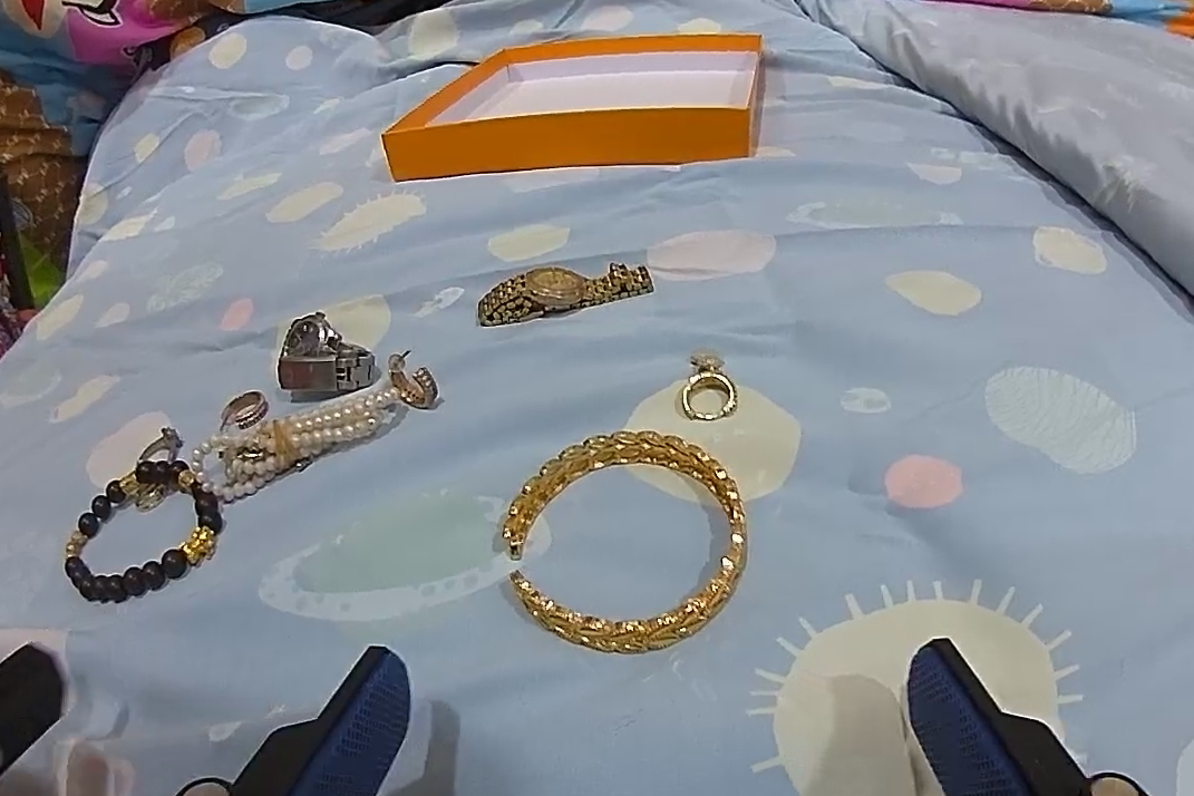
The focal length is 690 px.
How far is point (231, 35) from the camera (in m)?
0.511
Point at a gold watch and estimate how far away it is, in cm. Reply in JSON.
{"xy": [563, 293], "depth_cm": 23.4}
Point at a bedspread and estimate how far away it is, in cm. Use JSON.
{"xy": [1157, 278], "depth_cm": 23.2}
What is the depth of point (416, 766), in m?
0.126
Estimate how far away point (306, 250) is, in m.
0.307
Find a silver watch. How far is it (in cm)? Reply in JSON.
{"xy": [321, 362], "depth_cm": 21.1}
